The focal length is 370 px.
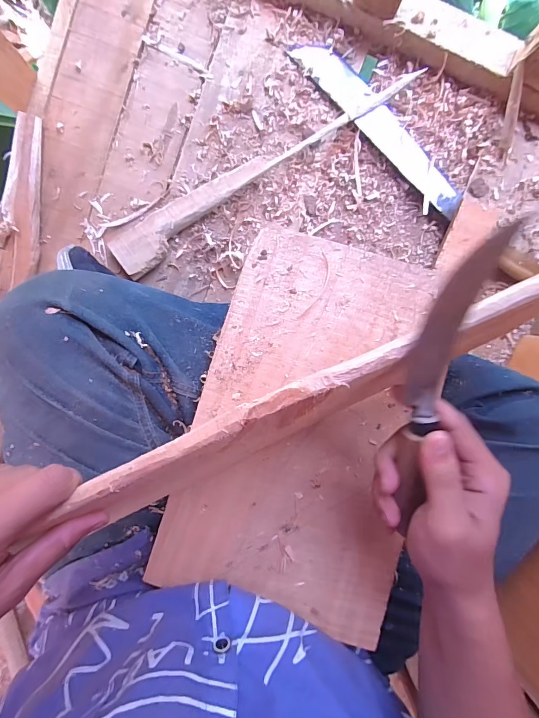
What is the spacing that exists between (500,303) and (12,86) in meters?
0.563

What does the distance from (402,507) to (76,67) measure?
0.591 m

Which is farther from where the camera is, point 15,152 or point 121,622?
point 15,152

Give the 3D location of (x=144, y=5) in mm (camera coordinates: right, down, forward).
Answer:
(-151, -426, 447)

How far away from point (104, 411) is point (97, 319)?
0.073 m

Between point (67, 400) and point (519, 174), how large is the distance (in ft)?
1.950

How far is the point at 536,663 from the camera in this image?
32.7 cm

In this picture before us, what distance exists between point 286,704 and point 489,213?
1.720ft

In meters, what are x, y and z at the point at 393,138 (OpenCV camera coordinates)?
(0.159, -0.282, 0.474)

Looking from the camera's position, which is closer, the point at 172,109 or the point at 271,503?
the point at 271,503

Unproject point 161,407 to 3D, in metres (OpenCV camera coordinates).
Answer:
(-0.093, 0.042, 0.319)

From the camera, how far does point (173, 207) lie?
0.468 m

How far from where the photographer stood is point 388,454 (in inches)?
9.43

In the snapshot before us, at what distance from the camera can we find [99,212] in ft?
1.577

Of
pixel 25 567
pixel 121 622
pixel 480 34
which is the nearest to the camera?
pixel 25 567

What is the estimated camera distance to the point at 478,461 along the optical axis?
217mm

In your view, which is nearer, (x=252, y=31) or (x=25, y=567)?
(x=25, y=567)

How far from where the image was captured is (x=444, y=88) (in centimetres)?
47.1

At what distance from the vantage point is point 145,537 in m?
0.334

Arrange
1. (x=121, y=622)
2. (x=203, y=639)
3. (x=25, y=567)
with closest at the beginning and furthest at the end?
1. (x=25, y=567)
2. (x=203, y=639)
3. (x=121, y=622)

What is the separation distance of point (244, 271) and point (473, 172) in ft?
1.202

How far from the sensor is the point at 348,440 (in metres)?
0.322

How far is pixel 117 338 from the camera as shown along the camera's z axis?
288 millimetres
